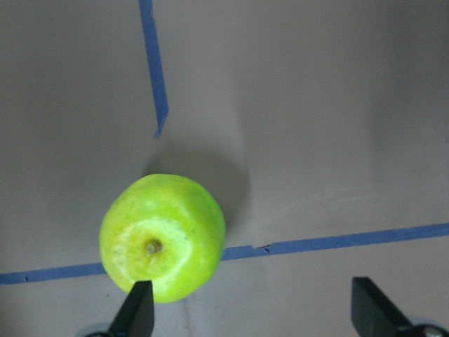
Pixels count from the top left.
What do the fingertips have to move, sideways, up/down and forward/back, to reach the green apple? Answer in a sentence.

That's 5.0 centimetres left, 1.5 centimetres up and 4.2 centimetres forward.

